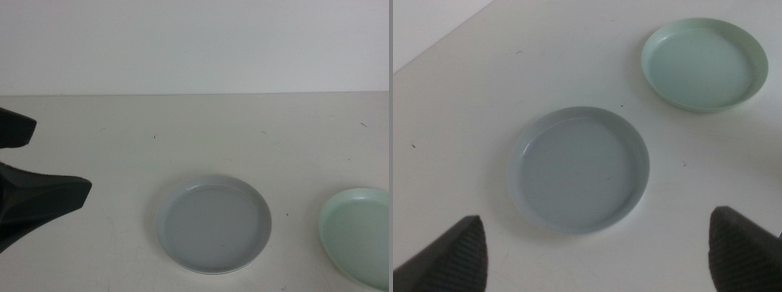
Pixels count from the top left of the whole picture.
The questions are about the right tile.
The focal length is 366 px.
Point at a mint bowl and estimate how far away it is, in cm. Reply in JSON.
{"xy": [704, 63], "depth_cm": 59.1}
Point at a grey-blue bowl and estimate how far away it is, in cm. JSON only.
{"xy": [579, 169], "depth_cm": 49.9}
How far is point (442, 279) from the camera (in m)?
0.087
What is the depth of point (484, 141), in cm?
54.4
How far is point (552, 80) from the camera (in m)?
0.607
